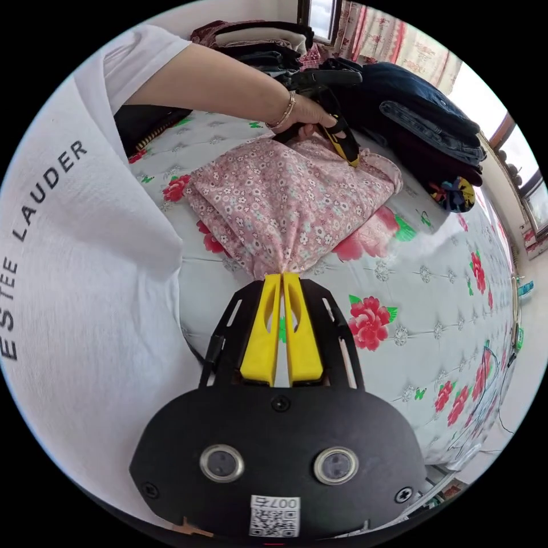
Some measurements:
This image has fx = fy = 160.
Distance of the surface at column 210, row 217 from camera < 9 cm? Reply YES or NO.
NO
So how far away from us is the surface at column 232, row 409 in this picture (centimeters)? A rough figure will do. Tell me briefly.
That's 4 cm.
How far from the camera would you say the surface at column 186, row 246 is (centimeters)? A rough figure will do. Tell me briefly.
Somewhere near 21 cm.
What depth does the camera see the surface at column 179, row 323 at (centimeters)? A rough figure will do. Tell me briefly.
19 cm.
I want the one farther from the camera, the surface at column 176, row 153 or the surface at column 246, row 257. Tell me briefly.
The surface at column 176, row 153 is more distant.
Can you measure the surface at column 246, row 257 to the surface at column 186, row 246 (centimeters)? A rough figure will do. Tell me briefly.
That's roughly 10 cm.
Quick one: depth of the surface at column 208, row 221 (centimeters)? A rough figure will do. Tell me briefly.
Around 21 cm.
